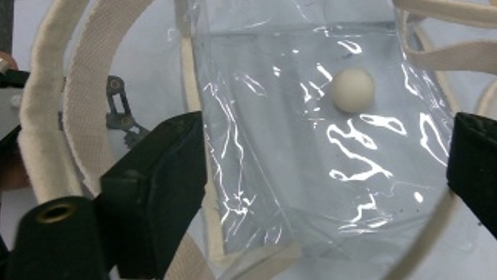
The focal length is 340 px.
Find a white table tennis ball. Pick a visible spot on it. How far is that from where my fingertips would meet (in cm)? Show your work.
Where the fingertips would meet: pixel (325, 131), depth ≈ 11.2 cm
White table tennis ball: pixel (353, 83), depth ≈ 32.1 cm
Ahead = object depth - fingertip depth = 32.1 - 11.2 = 20.9 cm
Right of the fingertips ≈ 4.3 cm
Down from the fingertips ≈ -3.3 cm
Distance = √(ahead² + right² + down²) = √(20.9² + 4.3² + (-3.3)²) = 21.6 cm
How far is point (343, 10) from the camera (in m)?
0.359
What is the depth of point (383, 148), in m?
0.306
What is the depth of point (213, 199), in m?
0.257
